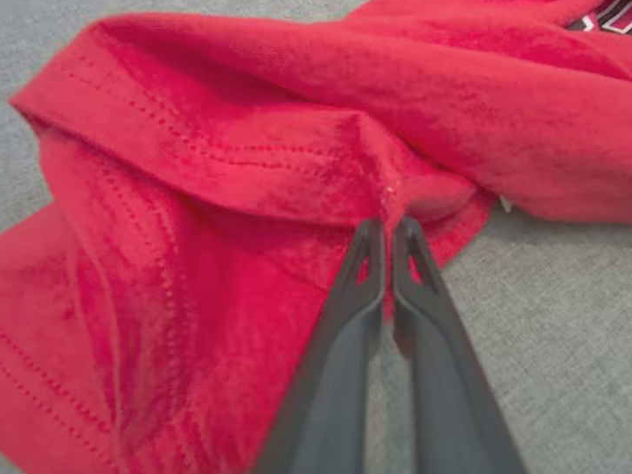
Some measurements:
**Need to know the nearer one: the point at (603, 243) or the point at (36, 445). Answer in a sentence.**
Of the point at (36, 445) and the point at (603, 243), the one nearer the lens is the point at (36, 445).

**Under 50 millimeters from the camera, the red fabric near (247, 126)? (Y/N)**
N

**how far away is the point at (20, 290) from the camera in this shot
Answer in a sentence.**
From the lens, the point at (20, 290) is about 116 millimeters away.

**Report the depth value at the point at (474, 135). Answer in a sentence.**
The photo places the point at (474, 135) at a depth of 105 millimeters.

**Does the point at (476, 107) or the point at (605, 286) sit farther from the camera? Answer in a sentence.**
Out of the point at (476, 107) and the point at (605, 286), the one further from the camera is the point at (605, 286).

